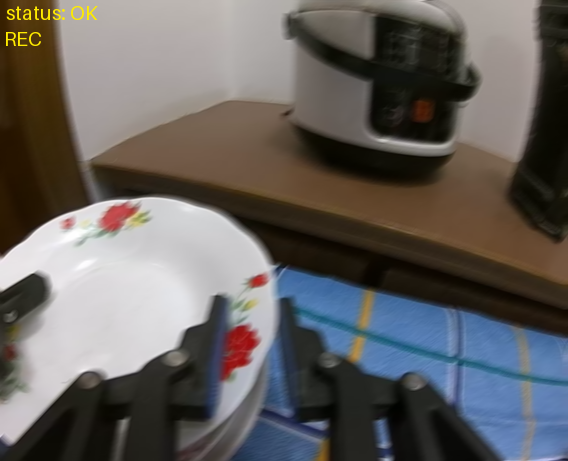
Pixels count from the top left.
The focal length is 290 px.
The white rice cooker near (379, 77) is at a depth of 214 mm.
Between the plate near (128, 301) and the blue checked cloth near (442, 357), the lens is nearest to the plate.
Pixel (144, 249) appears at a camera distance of 168 mm.
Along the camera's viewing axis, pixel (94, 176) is 320 mm out.
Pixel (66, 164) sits 270 mm from the camera.
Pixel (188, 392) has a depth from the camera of 65 mm.
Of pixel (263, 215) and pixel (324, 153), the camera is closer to pixel (263, 215).
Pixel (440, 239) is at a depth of 210 mm.
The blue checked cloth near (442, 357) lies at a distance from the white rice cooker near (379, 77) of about 230 mm.
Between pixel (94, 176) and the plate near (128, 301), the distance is 272 mm.
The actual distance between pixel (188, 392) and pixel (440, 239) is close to 216 mm.
